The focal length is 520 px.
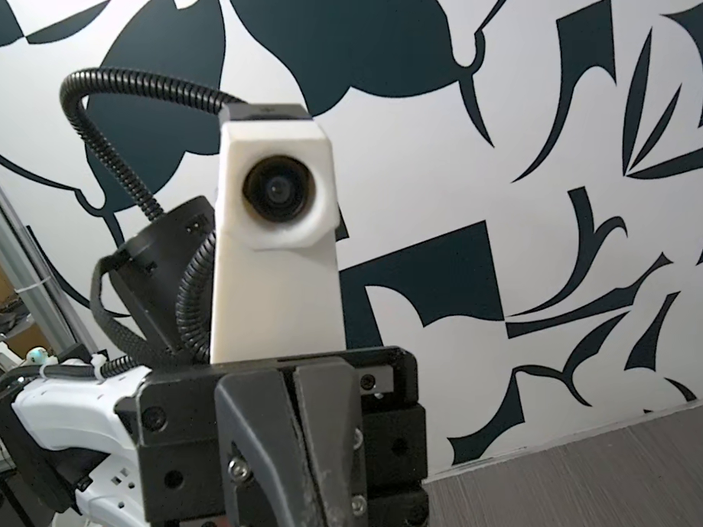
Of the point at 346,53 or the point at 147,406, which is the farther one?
the point at 346,53

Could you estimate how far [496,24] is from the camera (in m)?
0.579

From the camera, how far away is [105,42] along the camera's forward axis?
0.577 metres

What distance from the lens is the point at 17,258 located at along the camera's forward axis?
0.633 m

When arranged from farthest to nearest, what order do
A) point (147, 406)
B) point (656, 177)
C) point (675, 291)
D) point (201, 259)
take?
1. point (675, 291)
2. point (656, 177)
3. point (201, 259)
4. point (147, 406)

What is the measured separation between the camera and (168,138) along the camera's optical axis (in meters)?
0.608

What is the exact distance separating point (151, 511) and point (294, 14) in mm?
517

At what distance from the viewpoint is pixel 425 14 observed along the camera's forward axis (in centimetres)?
57.4

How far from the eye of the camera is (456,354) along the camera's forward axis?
70.6 cm

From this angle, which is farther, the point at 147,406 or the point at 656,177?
the point at 656,177

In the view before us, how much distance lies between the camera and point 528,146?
0.620 metres

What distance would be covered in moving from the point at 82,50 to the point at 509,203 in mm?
504

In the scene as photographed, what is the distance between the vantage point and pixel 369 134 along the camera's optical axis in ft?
2.003

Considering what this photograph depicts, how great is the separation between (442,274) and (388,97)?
21.2cm

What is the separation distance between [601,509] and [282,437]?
0.564 metres

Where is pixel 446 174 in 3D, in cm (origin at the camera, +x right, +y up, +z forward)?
(11.0, 9.4, 62.7)

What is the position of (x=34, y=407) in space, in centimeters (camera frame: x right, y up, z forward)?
(-26.1, -11.2, 40.8)

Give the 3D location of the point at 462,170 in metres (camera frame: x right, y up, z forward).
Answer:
(0.128, 0.098, 0.626)

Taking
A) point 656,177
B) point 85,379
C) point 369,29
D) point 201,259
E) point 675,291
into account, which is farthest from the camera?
point 675,291

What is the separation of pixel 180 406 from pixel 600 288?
642 mm

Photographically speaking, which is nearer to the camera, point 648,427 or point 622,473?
point 622,473

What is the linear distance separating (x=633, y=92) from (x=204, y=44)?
0.472 metres

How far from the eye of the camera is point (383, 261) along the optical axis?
660 millimetres
